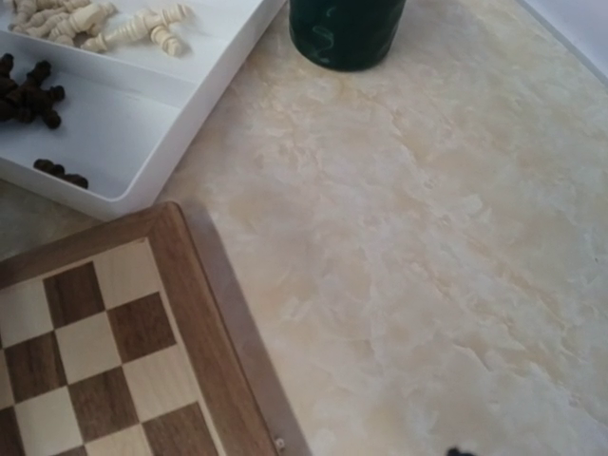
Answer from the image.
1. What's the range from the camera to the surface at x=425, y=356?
~0.266 m.
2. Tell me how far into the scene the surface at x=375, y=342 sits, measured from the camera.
~0.268 m.
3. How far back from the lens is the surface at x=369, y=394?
~0.255 m.
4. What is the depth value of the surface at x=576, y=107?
~0.368 m.
